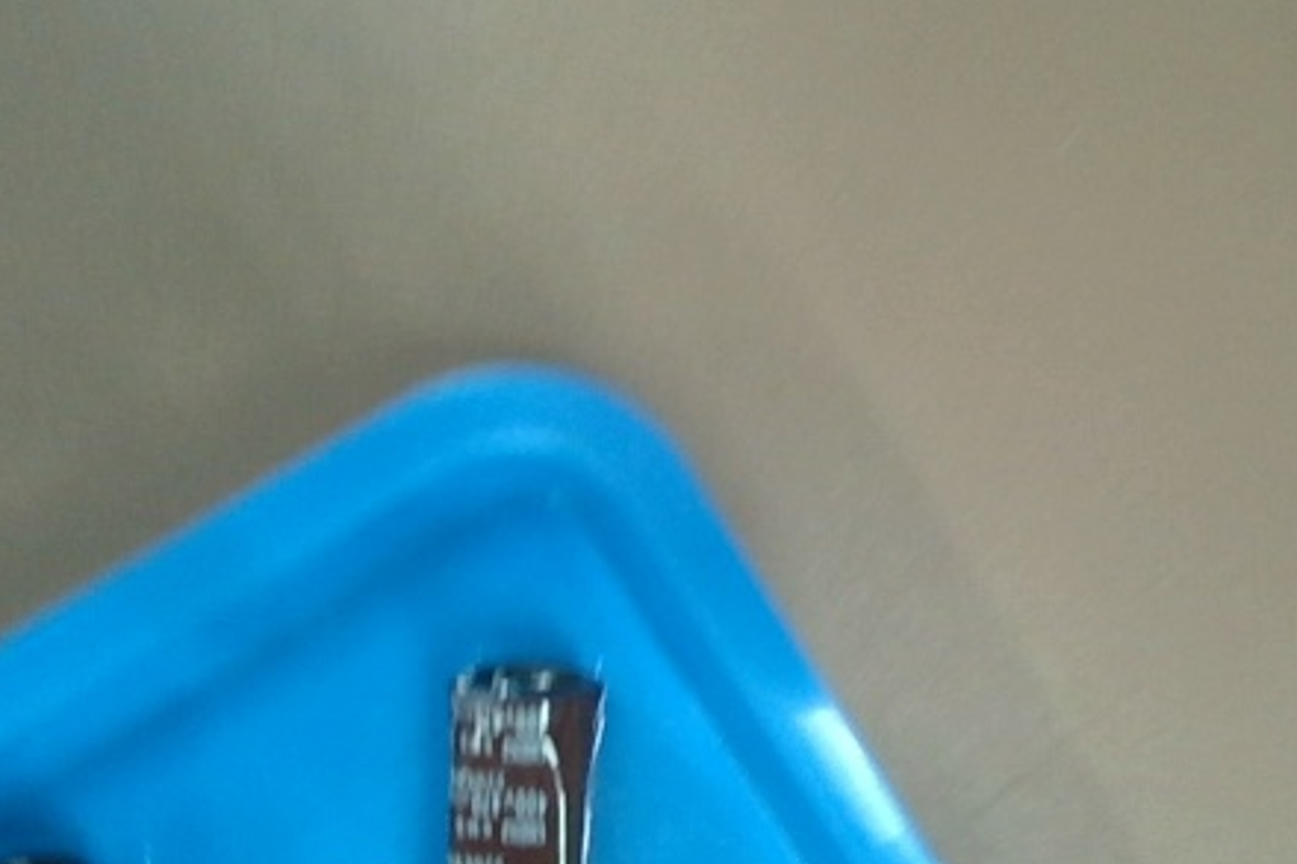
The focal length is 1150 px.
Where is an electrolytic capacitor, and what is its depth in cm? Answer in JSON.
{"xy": [526, 835], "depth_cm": 21.6}
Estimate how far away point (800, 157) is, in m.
0.238
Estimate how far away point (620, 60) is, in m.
0.230
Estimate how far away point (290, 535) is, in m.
0.196
